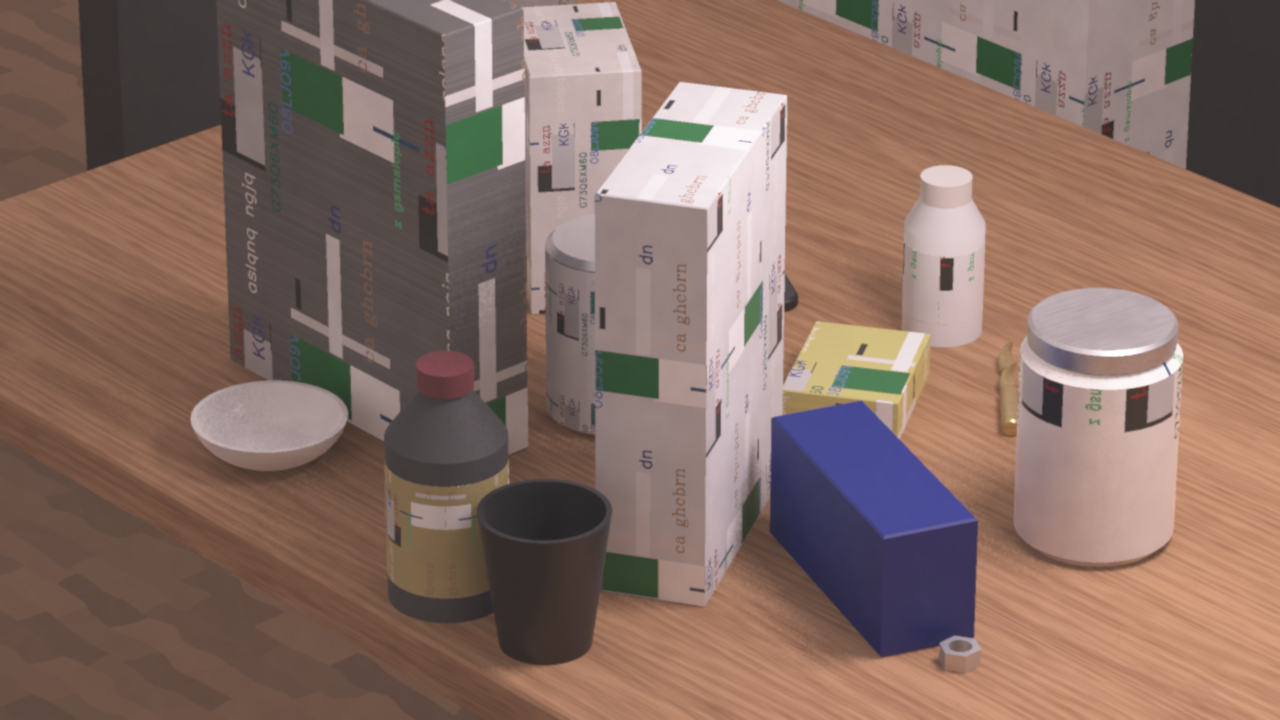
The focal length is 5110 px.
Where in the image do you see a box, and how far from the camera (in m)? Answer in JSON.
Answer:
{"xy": [689, 338], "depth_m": 2.637}

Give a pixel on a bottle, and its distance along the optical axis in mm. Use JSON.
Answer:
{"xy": [944, 260], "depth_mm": 2956}

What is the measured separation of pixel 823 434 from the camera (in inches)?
107.34

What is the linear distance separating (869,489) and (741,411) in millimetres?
94

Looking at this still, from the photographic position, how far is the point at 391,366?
9.330ft

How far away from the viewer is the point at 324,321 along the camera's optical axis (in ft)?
9.448

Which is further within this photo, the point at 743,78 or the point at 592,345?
the point at 743,78

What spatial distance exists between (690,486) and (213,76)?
1.781 meters

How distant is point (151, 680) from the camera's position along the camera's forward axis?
155.03 inches

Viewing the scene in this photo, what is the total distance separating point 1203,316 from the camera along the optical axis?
301.8 centimetres

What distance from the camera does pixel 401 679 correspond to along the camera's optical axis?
3.939 meters

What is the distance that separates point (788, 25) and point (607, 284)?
2.635 feet

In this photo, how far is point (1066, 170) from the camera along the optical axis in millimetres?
3203

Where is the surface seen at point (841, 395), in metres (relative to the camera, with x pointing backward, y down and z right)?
(-2.866, 0.020, 0.113)

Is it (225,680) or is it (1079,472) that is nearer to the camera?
(1079,472)

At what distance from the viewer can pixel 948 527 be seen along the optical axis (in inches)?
103.85

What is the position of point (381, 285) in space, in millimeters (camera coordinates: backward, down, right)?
(-2827, -41, -143)

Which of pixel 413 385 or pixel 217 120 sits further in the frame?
pixel 217 120

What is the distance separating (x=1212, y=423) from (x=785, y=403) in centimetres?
24.4
